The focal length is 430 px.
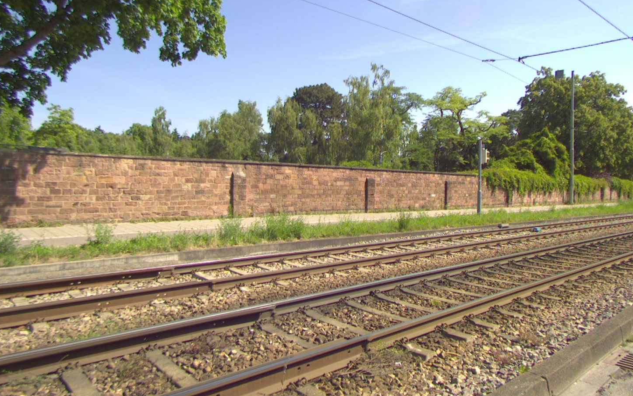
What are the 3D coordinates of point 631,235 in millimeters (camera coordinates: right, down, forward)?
(10559, 1204, 14876)

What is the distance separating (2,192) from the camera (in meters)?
11.3

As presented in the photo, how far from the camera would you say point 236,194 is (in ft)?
52.8

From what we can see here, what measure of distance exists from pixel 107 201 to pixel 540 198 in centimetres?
3201

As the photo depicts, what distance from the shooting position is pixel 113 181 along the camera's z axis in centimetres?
1315

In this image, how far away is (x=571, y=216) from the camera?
72.6ft

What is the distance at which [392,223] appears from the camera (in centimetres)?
1327

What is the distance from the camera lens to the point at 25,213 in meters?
11.6

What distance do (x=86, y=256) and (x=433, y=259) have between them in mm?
6757

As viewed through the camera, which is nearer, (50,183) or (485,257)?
(485,257)

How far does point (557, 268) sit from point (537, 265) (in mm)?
361

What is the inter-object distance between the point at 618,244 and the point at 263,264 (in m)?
10.5

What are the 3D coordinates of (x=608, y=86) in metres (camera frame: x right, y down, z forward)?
(35.53, -13.04, 53.72)

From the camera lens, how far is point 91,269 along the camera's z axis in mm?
7283

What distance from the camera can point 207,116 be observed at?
224 ft

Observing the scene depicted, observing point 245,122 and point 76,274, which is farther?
point 245,122

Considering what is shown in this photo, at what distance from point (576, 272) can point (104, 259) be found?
8.22 metres

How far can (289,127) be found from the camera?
54.7m

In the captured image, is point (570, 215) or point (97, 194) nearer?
point (97, 194)

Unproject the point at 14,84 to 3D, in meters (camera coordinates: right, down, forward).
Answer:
(-11.15, -4.02, 15.72)

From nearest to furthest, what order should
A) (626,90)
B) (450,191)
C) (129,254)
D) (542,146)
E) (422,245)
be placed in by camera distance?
(129,254) → (422,245) → (450,191) → (542,146) → (626,90)

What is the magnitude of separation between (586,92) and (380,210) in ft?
146

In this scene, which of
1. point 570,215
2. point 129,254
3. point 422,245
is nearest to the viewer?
point 129,254
